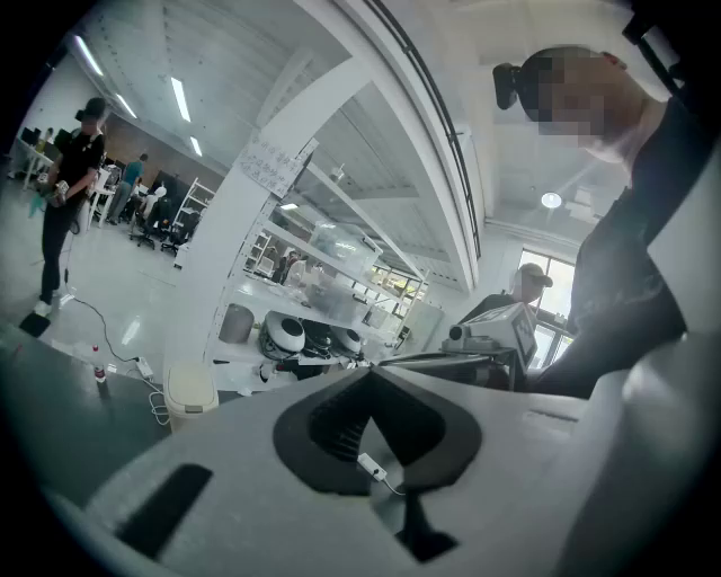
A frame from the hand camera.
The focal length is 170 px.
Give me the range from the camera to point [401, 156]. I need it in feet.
about 4.8 ft
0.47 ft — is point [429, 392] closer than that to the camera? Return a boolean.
true
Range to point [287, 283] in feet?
about 5.1 ft
